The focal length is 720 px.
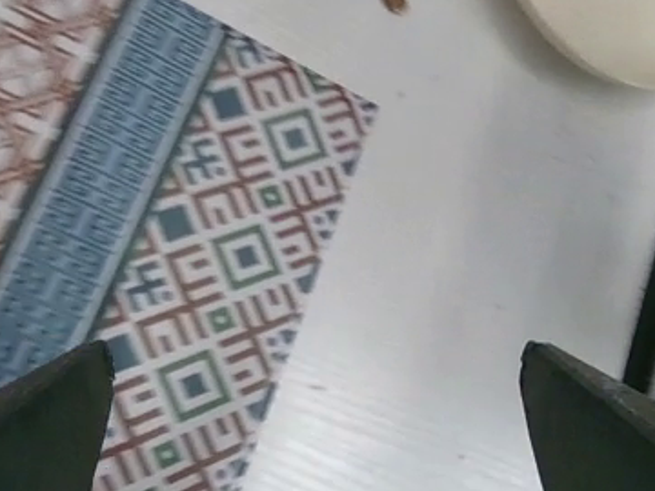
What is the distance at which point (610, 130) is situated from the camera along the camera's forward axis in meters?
0.426

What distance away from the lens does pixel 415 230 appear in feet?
1.191

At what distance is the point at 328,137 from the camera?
350 mm

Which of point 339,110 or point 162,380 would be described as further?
point 339,110

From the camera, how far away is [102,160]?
0.306m

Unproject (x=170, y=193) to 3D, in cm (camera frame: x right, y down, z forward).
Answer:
(-7.0, -2.3, 31.7)

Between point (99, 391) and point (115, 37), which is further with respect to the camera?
point (115, 37)

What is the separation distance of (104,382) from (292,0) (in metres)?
0.260

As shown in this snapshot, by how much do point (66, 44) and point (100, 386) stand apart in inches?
8.44

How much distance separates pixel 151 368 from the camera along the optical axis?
0.302 m

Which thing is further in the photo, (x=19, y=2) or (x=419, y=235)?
(x=419, y=235)

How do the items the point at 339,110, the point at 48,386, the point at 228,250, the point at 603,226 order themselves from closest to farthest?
1. the point at 48,386
2. the point at 228,250
3. the point at 339,110
4. the point at 603,226

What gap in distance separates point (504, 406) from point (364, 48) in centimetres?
19.8

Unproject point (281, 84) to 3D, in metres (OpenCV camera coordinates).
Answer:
(-0.022, -0.077, 0.344)

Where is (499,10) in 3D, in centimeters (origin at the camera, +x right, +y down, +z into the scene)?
(9.6, -13.2, 40.5)

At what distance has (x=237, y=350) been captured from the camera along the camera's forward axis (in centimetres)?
31.8

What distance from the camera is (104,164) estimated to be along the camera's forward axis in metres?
0.306

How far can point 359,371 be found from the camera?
0.340 meters

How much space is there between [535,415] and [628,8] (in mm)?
376

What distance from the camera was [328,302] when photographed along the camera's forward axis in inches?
13.31

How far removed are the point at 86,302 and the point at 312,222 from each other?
4.30 inches

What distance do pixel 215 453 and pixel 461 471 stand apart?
127 millimetres

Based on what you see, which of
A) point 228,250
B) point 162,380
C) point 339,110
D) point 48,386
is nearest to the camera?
point 48,386
